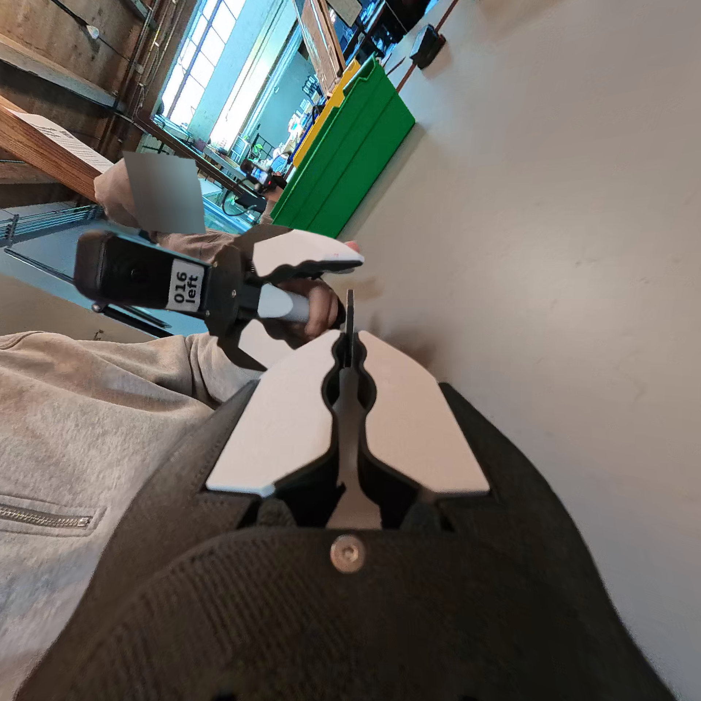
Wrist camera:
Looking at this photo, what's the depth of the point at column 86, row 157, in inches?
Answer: Estimated at 59.4 inches.
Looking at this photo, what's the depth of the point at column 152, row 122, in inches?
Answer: Estimated at 190.6 inches.
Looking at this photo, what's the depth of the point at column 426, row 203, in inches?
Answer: Estimated at 12.0 inches.
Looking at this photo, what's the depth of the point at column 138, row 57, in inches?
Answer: Estimated at 172.9 inches.
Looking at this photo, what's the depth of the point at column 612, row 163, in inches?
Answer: Estimated at 6.1 inches.
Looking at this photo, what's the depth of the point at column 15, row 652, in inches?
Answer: Estimated at 6.5 inches.
